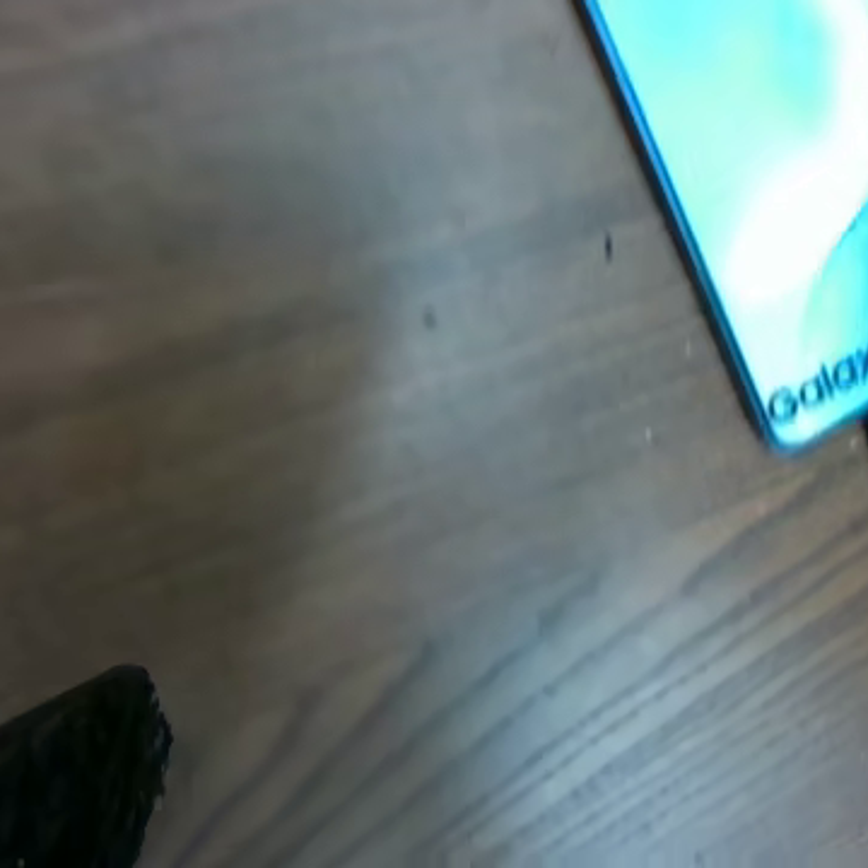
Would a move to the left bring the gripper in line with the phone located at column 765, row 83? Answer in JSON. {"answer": false}
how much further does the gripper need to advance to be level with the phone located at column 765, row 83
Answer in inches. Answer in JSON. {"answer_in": 5.4}
